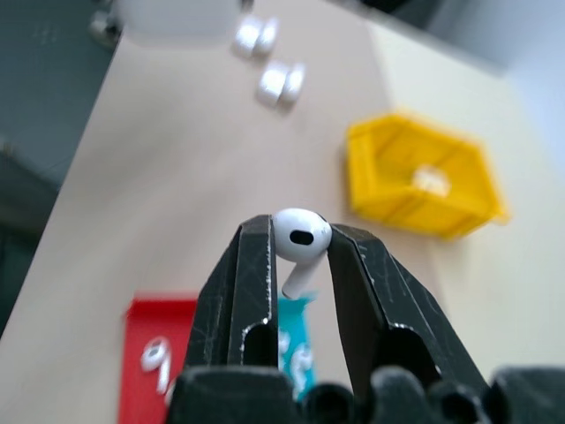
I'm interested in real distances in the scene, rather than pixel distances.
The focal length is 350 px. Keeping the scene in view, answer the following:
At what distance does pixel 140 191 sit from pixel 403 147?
297 millimetres

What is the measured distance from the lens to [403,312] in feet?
0.201

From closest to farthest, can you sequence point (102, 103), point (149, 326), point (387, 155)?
point (149, 326) < point (102, 103) < point (387, 155)

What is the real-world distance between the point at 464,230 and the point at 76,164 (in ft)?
1.282

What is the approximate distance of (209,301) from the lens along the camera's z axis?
6.3 centimetres

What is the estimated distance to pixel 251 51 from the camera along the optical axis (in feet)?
1.466

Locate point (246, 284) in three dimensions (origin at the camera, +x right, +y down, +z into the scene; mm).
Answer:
(-6, 14, 64)

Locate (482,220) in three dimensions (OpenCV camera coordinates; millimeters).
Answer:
(216, 11, 364)

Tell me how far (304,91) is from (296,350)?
1.079 feet

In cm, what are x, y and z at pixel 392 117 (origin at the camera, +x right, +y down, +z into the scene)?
(12.8, -10.3, 38.6)

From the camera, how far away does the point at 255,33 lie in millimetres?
446

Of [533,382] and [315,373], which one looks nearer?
[533,382]

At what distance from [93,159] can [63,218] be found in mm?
61

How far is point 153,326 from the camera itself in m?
0.245

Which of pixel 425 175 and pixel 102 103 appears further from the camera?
pixel 425 175

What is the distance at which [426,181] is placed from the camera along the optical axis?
1.415 feet

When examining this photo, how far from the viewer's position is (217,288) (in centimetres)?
6.5

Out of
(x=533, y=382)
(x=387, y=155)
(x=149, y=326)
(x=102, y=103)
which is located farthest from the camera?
(x=387, y=155)

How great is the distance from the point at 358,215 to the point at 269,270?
12.81 inches

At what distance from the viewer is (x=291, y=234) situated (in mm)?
93

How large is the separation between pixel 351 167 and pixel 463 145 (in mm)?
147

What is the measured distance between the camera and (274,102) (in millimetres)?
419

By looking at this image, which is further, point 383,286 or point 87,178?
point 87,178
